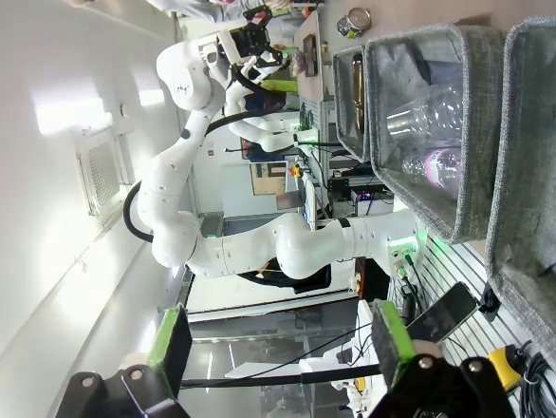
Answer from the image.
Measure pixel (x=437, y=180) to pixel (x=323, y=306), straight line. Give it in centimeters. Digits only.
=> 318
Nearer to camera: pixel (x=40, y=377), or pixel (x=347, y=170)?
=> pixel (x=40, y=377)
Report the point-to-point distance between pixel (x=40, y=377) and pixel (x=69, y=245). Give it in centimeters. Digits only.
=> 96
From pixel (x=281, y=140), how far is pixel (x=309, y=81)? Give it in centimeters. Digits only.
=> 55
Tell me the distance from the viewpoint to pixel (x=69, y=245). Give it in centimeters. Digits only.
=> 212
